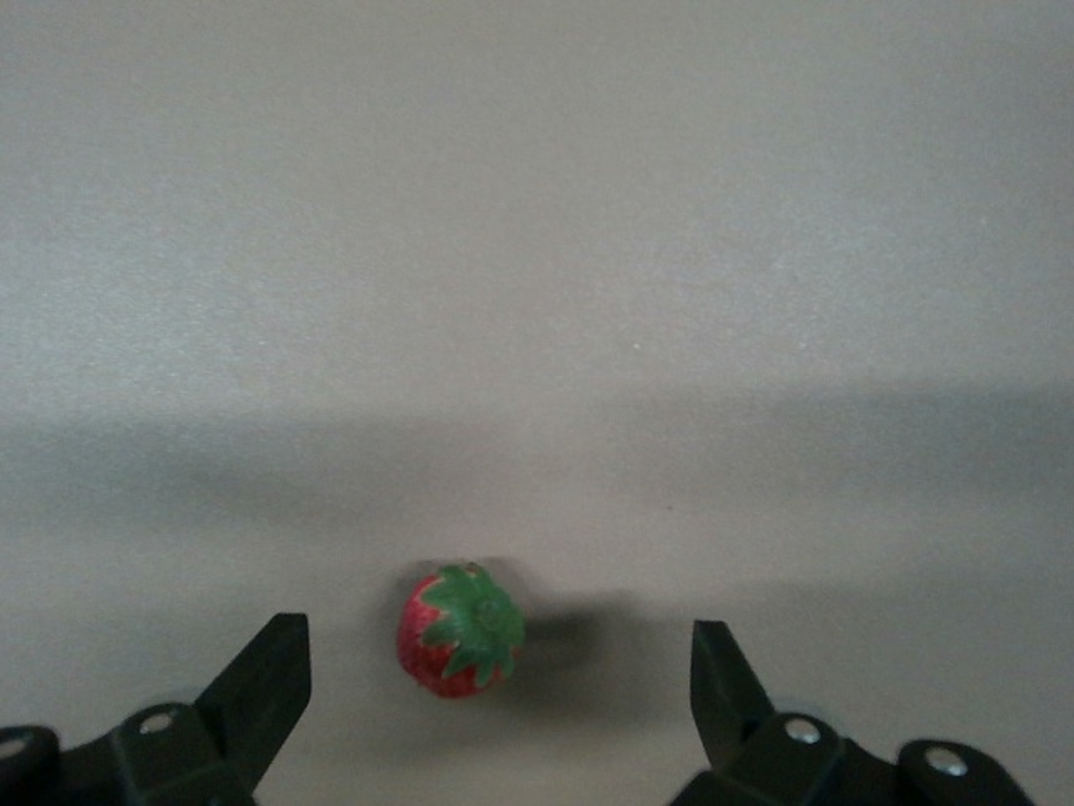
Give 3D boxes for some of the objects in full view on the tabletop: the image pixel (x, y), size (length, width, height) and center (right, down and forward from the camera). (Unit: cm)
- red strawberry: [458, 633]; [2.9, 2.7, 3.0]; [-1.8, 5.5, 16.5] cm

